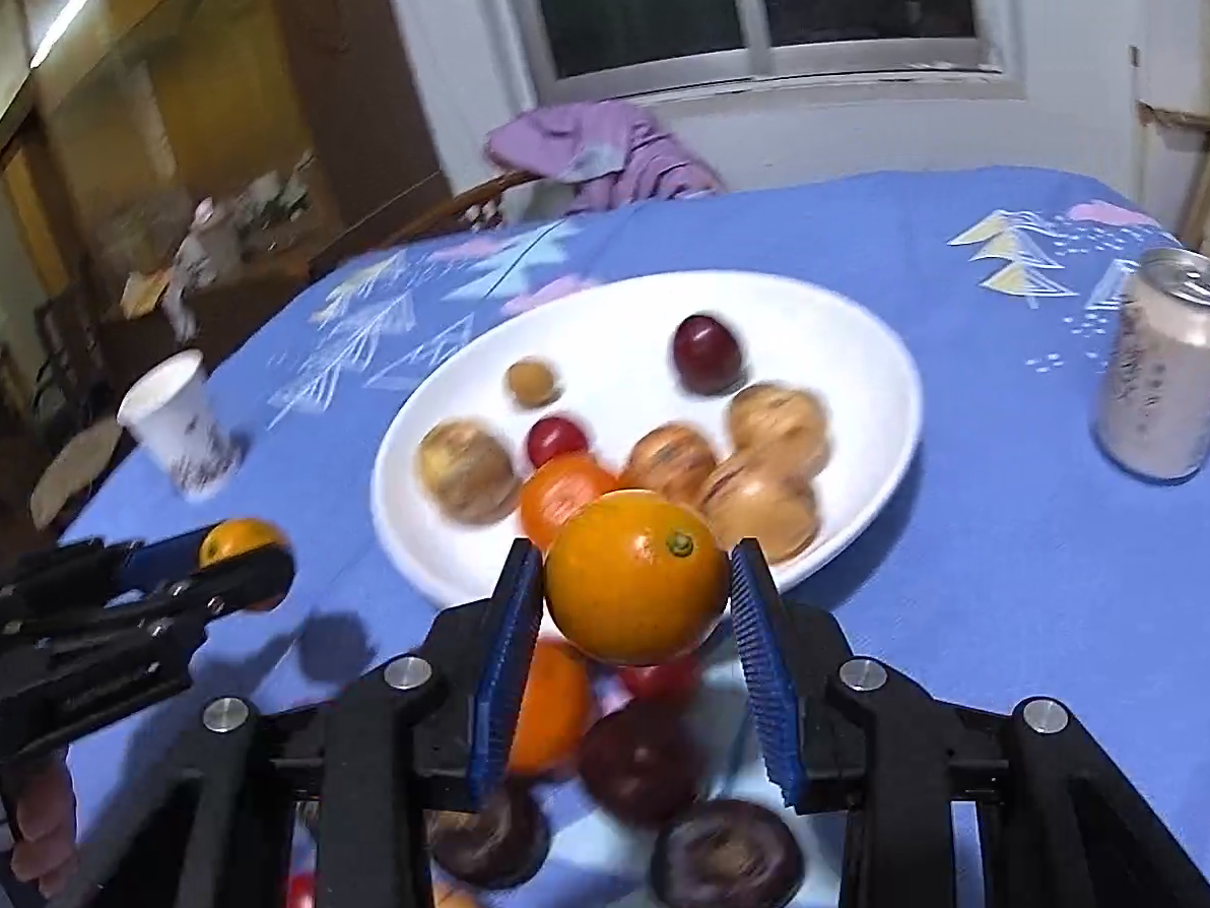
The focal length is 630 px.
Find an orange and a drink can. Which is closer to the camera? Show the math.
Orange: at (636, 574), depth ≈ 11.8 cm
Drink can: at (1172, 395), depth ≈ 18.6 cm
Compare the depths: 11.8 < 18.6
Answer: orange
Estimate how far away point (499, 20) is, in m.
1.269
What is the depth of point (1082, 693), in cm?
15.5
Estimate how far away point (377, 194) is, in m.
1.248
